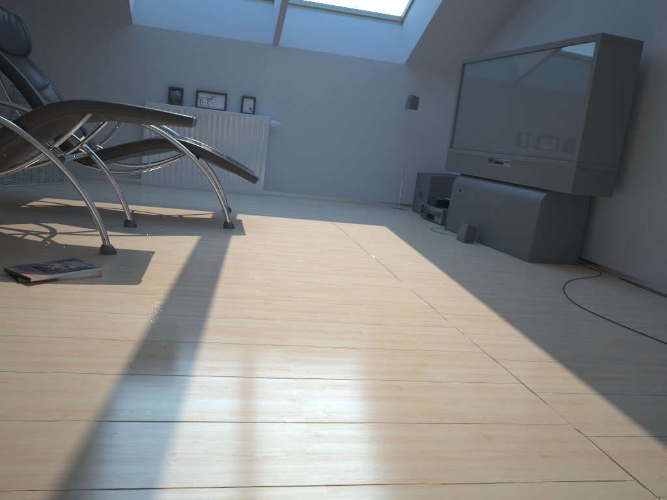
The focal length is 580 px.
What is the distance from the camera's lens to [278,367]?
1.68 meters

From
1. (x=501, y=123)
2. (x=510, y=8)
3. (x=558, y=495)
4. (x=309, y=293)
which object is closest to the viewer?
(x=558, y=495)

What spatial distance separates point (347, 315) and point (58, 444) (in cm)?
125

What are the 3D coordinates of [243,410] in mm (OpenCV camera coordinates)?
(-217, 389, 1398)

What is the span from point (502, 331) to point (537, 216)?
176 centimetres

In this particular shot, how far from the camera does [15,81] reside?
345 centimetres

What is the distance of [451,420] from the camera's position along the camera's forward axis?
147 centimetres

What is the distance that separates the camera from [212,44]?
5.65 metres

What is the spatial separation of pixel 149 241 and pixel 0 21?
173 centimetres

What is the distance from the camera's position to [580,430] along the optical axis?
59.1 inches

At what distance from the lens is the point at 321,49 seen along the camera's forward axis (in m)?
5.87

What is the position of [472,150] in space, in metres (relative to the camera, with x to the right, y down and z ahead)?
(1.14, -0.82, 4.73)

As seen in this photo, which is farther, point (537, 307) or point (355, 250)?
point (355, 250)

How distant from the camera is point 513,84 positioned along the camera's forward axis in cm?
422

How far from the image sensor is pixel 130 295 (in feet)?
7.17

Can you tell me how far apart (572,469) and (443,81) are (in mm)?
5426

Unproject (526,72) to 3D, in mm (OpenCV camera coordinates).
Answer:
(1364, -1253, 4079)

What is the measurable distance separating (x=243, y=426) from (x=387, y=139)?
518 centimetres

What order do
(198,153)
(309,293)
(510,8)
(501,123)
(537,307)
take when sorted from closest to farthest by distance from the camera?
1. (309,293)
2. (537,307)
3. (198,153)
4. (501,123)
5. (510,8)

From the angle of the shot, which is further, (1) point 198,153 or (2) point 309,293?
(1) point 198,153

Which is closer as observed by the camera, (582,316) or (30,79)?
(582,316)

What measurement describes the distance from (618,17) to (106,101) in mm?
3300

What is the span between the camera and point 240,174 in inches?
152
